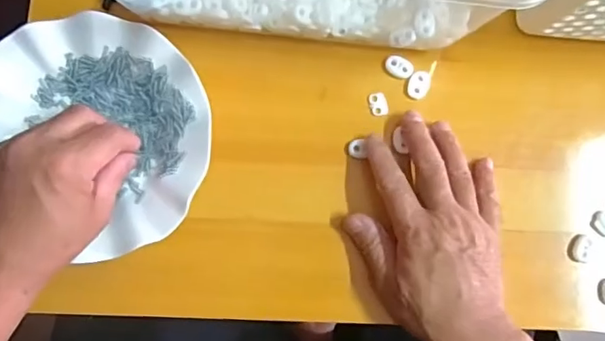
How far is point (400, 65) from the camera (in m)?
0.42
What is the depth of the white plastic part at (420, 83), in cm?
41.8
